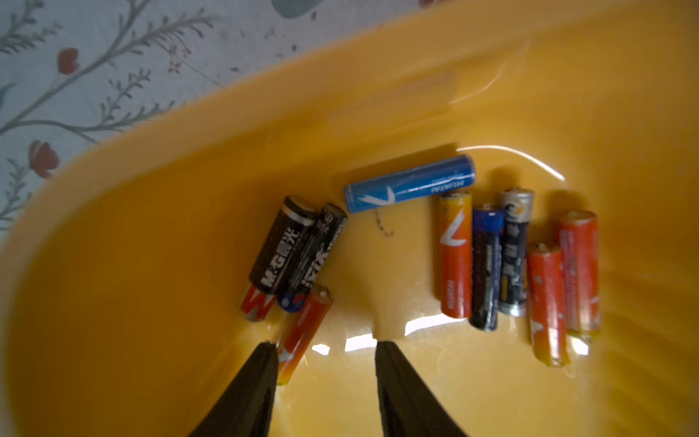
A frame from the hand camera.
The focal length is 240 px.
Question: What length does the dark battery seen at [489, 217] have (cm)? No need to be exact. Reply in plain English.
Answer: Somewhere around 4 cm.

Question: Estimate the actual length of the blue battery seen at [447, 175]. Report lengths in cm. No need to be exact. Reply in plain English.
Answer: My estimate is 4 cm.

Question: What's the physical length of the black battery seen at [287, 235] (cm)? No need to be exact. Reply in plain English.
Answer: Maybe 4 cm.

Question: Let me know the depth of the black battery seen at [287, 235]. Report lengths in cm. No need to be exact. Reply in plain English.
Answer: 9 cm.

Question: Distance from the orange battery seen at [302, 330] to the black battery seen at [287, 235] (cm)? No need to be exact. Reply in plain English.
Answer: Approximately 4 cm.

